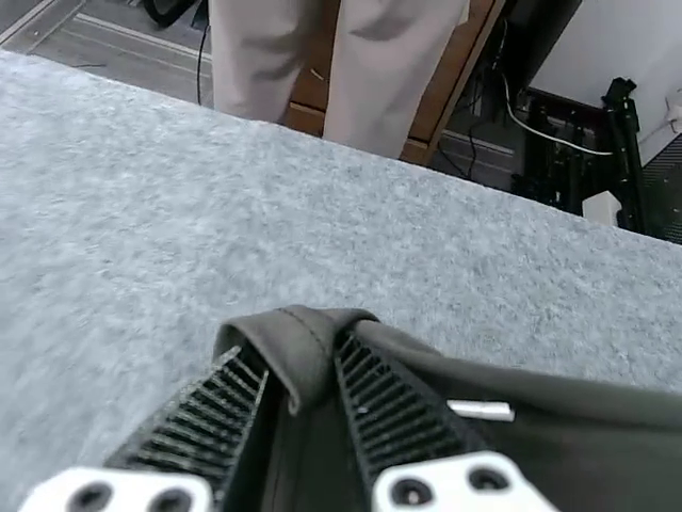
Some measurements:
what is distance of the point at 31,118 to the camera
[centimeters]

31.7 centimeters.

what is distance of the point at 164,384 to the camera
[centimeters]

23.4 centimeters.

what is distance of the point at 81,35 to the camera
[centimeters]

133.5 centimeters.

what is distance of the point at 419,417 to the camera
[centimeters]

9.1 centimeters.

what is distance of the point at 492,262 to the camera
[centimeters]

28.7 centimeters.

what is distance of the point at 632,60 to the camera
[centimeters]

102.1 centimeters.

